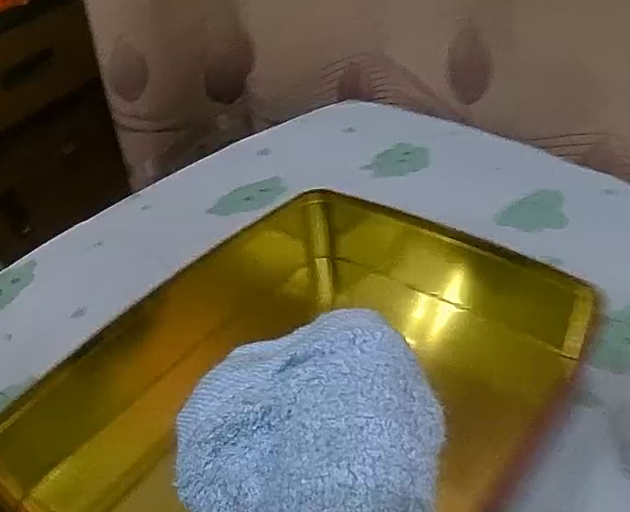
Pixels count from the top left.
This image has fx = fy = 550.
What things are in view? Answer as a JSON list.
["fuzzy light blue cloth item", "shiny gold tray", "white table surface with green shapes", "beige patterned curtain", "dark brown furniture"]
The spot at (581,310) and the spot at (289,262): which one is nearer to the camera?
spot at (581,310)
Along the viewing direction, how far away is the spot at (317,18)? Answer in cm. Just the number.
55.9
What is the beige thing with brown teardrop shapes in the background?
A patterned curtain or hanging fabric
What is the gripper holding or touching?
No gripper is visible, so it can't be seen holding or touching anything.
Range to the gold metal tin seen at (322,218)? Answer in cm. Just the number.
32.1
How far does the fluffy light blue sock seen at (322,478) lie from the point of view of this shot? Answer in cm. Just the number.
9.6
